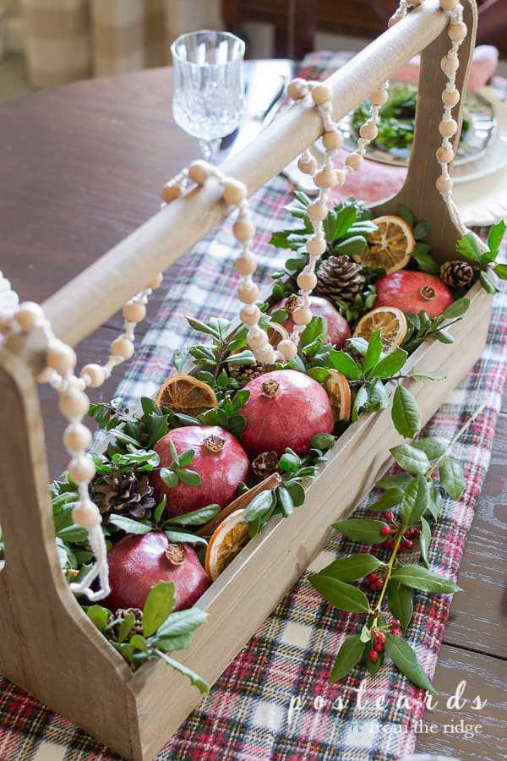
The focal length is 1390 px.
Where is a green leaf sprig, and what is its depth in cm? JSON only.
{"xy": [390, 572], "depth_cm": 119.4}
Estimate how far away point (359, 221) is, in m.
1.340
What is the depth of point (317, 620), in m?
1.184
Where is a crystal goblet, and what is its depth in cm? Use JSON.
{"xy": [208, 87], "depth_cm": 157.2}
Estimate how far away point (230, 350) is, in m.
1.218
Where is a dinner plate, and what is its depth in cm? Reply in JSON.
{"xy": [465, 147], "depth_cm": 159.6}
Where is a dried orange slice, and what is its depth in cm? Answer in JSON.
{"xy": [226, 543], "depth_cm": 109.9}
